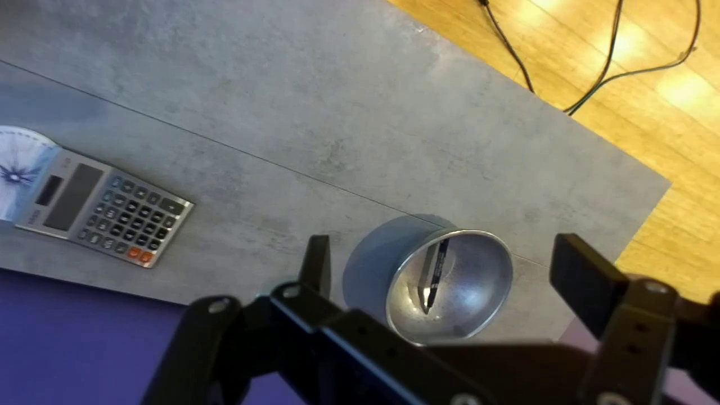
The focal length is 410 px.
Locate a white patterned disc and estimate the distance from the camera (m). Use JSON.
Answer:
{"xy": [19, 163], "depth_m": 0.417}

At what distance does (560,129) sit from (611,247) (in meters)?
0.273

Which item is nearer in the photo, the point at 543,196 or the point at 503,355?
the point at 503,355

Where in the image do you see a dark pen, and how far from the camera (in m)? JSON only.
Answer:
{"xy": [438, 275], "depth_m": 0.619}

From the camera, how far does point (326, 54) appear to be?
18.40 inches

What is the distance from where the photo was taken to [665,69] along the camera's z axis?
1.624 metres

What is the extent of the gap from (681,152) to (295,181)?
2.009m

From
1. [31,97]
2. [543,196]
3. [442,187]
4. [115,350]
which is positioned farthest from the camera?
[543,196]

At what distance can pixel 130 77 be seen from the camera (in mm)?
421

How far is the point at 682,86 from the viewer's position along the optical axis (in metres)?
1.682

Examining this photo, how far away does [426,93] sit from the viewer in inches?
20.47

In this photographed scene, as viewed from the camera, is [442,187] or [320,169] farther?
[442,187]

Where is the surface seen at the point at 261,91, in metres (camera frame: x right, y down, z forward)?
(-0.113, -0.126, 0.464)

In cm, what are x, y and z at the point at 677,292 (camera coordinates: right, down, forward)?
(8.7, 2.4, 11.4)

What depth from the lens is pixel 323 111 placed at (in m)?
0.493

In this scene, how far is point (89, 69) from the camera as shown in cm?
40.8

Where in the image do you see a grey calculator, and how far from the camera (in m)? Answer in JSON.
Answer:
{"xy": [107, 208], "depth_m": 0.450}

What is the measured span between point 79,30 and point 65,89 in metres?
0.059

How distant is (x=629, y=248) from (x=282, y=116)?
2.089 m

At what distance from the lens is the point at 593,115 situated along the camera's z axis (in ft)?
5.296
